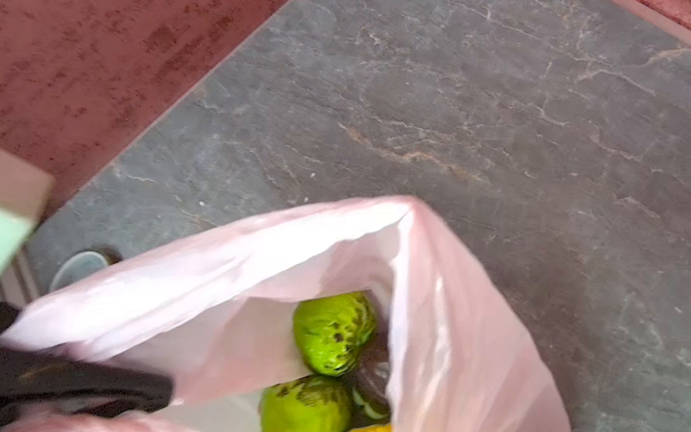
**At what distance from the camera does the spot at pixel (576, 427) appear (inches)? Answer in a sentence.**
From where the picture was taken, the spot at pixel (576, 427) is about 12.5 inches away.

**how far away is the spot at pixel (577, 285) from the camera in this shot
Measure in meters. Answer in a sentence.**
Looking through the camera, the spot at pixel (577, 285) is about 0.356 meters away.

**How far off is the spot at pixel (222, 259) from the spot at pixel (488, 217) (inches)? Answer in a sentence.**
Measured in 3D, the distance from the spot at pixel (488, 217) to the spot at pixel (222, 259) is 12.0 inches.

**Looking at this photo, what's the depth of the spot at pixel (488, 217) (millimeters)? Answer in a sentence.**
The spot at pixel (488, 217) appears at a camera distance of 409 millimeters.

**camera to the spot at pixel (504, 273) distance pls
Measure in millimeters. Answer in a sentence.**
In camera coordinates, the spot at pixel (504, 273) has a depth of 383 millimeters.

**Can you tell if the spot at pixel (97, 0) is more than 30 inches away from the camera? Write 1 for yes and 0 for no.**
0

